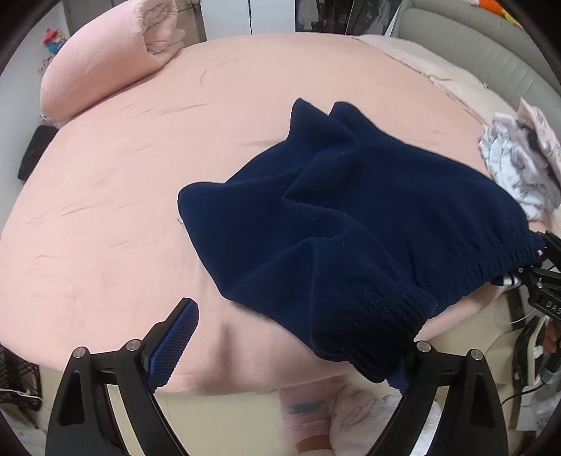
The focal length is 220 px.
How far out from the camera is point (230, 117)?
302mm

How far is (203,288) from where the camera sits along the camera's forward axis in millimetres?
179

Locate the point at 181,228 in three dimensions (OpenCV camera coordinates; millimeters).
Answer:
(-101, -13, 210)

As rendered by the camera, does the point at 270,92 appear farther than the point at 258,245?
Yes

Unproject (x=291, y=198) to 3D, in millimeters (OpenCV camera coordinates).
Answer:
(12, -35, 178)

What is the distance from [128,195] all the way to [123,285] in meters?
0.130

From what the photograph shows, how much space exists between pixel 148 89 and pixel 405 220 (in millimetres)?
763

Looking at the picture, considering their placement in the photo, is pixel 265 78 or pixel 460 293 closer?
pixel 460 293

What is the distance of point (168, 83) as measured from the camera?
456 millimetres

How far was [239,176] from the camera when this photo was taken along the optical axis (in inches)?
8.59

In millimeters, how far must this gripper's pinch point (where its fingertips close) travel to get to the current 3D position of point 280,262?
30

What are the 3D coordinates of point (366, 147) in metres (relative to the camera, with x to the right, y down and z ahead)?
(0.094, -0.099, 0.202)

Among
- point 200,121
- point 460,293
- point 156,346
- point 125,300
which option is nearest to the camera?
point 156,346

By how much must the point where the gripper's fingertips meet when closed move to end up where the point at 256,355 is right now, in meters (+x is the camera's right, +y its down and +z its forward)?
(-0.016, 0.054, 0.021)

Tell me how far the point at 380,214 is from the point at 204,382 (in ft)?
0.682

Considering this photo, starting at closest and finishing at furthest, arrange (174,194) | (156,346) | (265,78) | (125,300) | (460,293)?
(156,346)
(460,293)
(125,300)
(174,194)
(265,78)

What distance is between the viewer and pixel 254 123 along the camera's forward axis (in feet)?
0.935

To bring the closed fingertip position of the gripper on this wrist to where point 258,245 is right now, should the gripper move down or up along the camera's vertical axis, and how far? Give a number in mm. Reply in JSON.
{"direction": "up", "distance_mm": 31}

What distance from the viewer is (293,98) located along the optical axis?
12.53 inches

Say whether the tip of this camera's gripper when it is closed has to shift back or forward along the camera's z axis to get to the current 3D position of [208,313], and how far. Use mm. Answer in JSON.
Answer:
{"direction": "forward", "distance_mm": 38}

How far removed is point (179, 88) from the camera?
410mm

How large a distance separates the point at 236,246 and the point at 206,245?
2.7 centimetres

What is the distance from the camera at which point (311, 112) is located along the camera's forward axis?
207 millimetres

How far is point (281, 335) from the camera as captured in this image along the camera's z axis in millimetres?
157

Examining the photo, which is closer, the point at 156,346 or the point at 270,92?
the point at 156,346

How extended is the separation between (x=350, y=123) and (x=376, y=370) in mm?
246

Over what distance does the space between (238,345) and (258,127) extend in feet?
0.898
